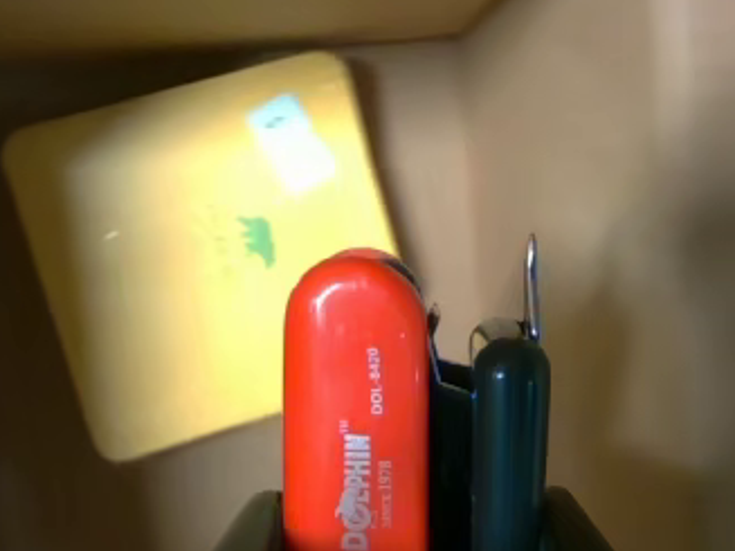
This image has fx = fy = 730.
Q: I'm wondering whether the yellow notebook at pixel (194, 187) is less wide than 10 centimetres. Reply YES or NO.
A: YES
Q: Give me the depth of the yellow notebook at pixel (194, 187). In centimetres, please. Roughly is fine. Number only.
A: 17
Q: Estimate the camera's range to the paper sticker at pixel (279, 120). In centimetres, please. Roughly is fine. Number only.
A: 17
